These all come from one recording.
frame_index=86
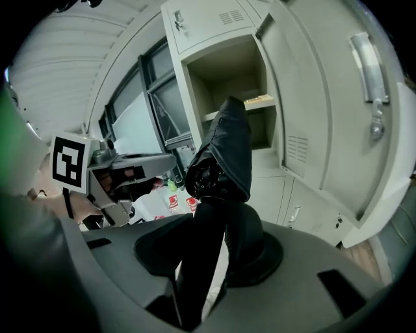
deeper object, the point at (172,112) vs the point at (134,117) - The point at (134,117).
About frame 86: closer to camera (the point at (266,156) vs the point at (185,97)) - The point at (185,97).
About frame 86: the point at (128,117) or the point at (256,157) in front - The point at (256,157).
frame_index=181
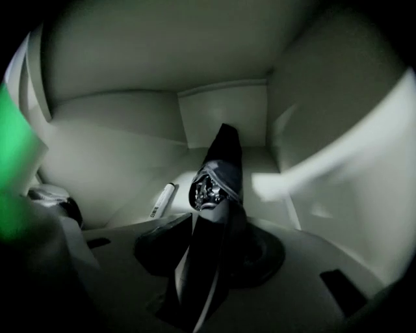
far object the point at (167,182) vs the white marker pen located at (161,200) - The point at (167,182).
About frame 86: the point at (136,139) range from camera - 157 cm.
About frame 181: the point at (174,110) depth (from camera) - 29 cm.
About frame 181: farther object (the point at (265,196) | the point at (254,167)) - The point at (254,167).
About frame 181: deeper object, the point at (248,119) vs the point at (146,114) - The point at (248,119).
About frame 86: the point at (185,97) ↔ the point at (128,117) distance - 200 cm.
